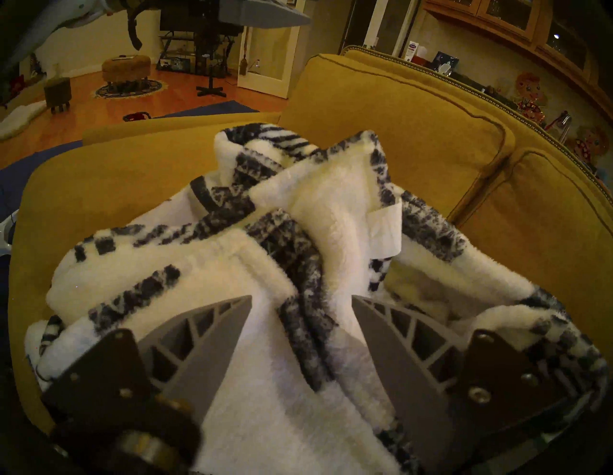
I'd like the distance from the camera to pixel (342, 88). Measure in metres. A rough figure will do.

The z-distance from the camera to pixel (342, 88) is 0.60 metres.

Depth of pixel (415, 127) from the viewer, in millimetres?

Relative to the camera, pixel (415, 127) sits at a depth of 480 millimetres.

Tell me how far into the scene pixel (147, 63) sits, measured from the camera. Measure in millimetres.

The estimated depth of pixel (147, 63) from the camera is 2385 millimetres.

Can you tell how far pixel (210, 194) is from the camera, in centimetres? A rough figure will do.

The camera is separated from pixel (210, 194) by 18 centimetres.

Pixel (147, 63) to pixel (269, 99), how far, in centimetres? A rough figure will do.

From pixel (147, 63) to pixel (269, 99) it is 161 centimetres.

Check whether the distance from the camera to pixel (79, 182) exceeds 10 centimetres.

Yes.

